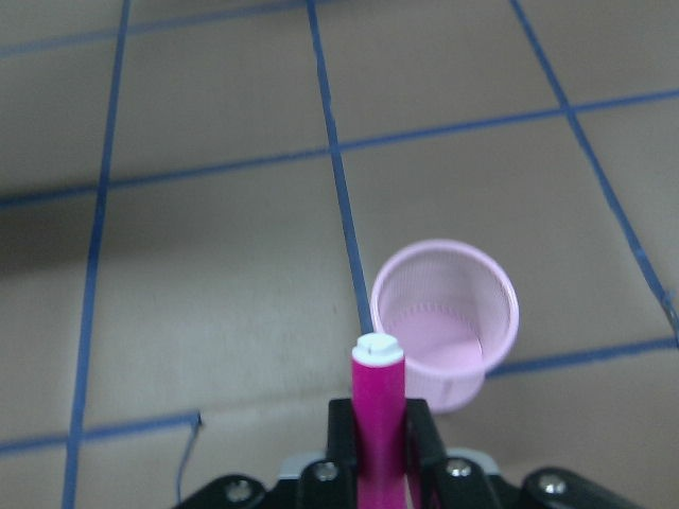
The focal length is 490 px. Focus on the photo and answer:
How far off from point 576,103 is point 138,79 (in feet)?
1.850

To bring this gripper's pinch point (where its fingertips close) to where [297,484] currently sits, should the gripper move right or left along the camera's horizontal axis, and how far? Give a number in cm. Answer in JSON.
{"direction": "left", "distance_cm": 2.2}

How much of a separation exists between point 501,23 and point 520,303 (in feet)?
1.367

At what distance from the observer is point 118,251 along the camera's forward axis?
513 mm

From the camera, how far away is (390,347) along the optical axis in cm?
14.4

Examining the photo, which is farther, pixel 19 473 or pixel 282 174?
pixel 282 174

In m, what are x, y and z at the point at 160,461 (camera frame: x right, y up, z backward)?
(-0.143, -0.163, -0.391)

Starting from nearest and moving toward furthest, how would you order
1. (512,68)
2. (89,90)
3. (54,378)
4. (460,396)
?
1. (460,396)
2. (54,378)
3. (512,68)
4. (89,90)

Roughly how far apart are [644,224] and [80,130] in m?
0.655

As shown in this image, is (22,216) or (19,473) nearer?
(19,473)

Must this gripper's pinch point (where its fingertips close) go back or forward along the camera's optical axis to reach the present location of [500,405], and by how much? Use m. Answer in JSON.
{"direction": "forward", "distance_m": 0.225}

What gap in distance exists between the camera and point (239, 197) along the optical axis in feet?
1.762

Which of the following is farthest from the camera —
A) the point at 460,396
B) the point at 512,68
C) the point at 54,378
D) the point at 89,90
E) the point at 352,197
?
the point at 89,90

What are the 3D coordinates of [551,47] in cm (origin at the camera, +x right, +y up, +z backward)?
(26.3, 26.1, -61.3)

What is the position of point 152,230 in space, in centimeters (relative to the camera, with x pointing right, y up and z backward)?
(-20.1, 2.7, -52.5)

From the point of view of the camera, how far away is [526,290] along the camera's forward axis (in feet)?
1.436

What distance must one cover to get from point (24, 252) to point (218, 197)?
0.212 meters

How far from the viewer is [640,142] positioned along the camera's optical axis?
0.514 metres

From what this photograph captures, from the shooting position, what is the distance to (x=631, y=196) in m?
0.478

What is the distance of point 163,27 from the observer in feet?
2.396

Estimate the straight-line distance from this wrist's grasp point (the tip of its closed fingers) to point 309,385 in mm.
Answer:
259

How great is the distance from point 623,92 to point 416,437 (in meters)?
0.567

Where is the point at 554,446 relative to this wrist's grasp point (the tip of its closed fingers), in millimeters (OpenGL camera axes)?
(146, -84, -203)

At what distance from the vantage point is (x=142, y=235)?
522 mm

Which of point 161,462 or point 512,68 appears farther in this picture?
point 512,68

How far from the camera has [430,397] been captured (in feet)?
1.200

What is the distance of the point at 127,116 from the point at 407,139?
363 millimetres
